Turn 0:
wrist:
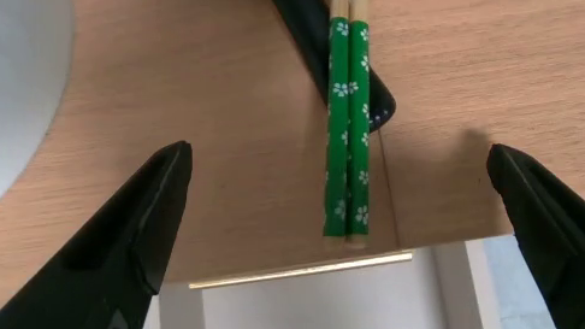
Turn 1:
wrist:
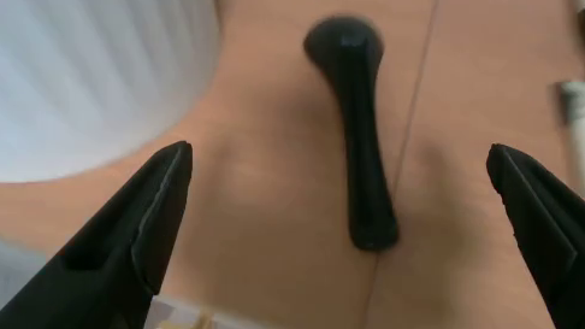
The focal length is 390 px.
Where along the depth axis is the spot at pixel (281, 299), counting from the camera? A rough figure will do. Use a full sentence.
The camera's distance to the spot at pixel (281, 299) comes out to 17 cm.
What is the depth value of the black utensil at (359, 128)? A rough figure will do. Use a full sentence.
Relative to the camera, the black utensil at (359, 128) sits at a depth of 19 cm.
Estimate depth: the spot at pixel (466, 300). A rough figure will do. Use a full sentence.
The estimated depth of the spot at pixel (466, 300) from the camera is 18 cm.
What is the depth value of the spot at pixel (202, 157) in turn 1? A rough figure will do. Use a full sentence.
The camera is separated from the spot at pixel (202, 157) in turn 1 by 20 cm.
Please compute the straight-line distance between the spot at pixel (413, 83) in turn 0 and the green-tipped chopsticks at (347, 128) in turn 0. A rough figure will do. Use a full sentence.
The spot at pixel (413, 83) in turn 0 and the green-tipped chopsticks at (347, 128) in turn 0 sit about 5 cm from each other.
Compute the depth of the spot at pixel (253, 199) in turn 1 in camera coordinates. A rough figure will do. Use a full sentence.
The spot at pixel (253, 199) in turn 1 appears at a camera distance of 19 cm.
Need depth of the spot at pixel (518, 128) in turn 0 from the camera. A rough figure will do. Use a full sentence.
In camera coordinates, the spot at pixel (518, 128) in turn 0 has a depth of 16 cm.
